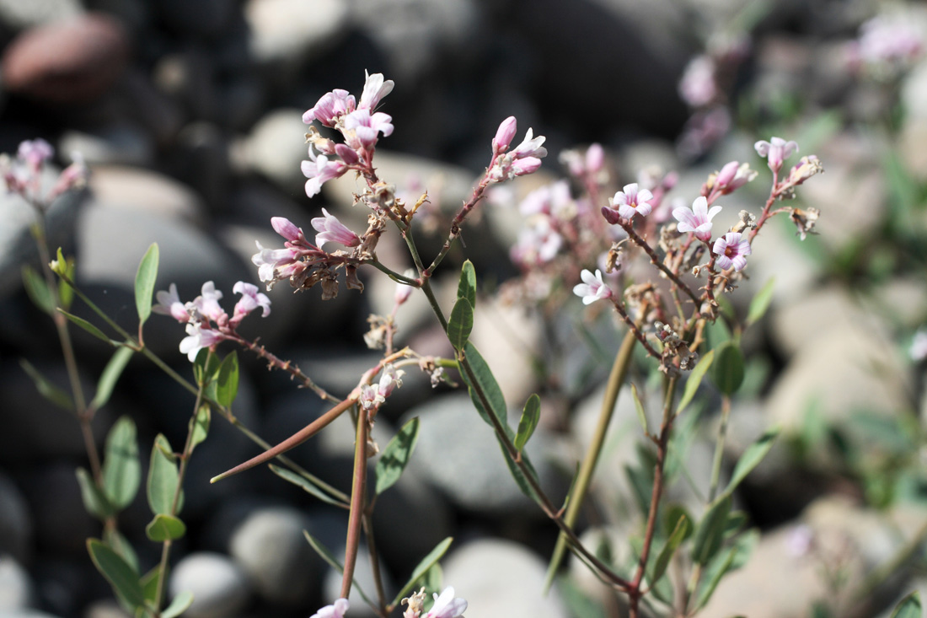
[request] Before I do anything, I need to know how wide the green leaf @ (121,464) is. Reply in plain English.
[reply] I'd say 0.5 inches.
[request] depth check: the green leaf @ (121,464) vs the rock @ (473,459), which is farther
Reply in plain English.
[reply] The rock, by depth.
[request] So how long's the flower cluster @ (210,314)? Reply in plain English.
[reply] That's around 1.2 inches.
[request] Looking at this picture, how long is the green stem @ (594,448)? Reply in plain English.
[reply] Estimated 3.0 inches.
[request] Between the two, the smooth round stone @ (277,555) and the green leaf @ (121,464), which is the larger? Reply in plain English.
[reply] Larger one: the smooth round stone.
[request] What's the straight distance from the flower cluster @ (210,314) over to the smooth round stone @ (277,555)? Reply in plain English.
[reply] It comes to 15.6 inches.
